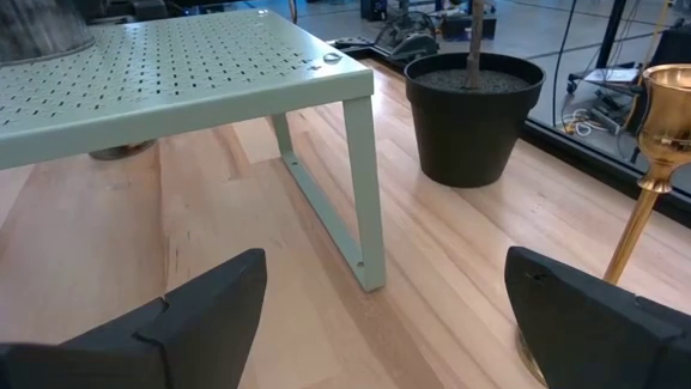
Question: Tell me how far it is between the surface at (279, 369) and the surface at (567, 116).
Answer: about 115.4 in

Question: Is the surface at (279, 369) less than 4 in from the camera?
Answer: nope

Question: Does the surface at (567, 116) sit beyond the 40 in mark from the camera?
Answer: yep

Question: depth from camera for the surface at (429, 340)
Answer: about 9.1 in

